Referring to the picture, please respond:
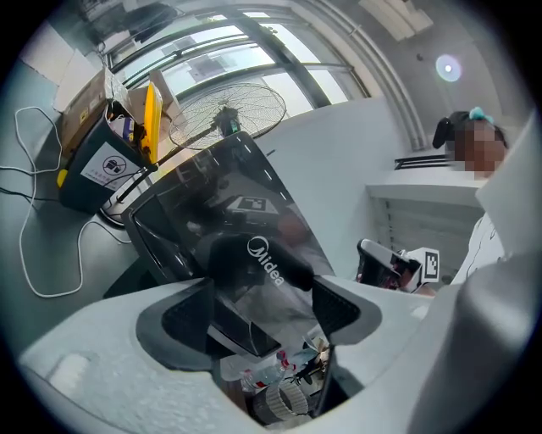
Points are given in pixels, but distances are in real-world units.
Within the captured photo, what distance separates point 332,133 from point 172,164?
1907 millimetres

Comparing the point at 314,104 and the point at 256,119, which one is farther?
the point at 314,104

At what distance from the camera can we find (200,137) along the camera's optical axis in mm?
768

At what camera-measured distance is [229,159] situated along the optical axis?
0.079 metres

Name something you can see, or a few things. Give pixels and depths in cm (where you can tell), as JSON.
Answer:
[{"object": "Midea logo", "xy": [271, 267]}, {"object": "panel", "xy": [246, 204], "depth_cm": 7.8}]

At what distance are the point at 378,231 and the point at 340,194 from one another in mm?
1245

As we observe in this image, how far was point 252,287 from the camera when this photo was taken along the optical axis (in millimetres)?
71

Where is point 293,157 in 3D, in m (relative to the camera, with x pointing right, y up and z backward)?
(0.241, 0.586, -1.221)

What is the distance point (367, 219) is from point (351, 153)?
3.301ft

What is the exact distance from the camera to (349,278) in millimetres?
1734

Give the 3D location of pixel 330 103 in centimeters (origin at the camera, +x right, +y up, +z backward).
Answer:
(97.4, 177.6, -154.5)

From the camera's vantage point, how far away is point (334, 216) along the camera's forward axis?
1466 mm

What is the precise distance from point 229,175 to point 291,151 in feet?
4.305

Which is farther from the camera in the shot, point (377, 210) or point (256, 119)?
point (377, 210)

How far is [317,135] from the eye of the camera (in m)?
1.270

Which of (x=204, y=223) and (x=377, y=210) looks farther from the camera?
(x=377, y=210)

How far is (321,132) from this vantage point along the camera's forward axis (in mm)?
1284

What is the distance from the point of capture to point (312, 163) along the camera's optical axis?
4.229 ft
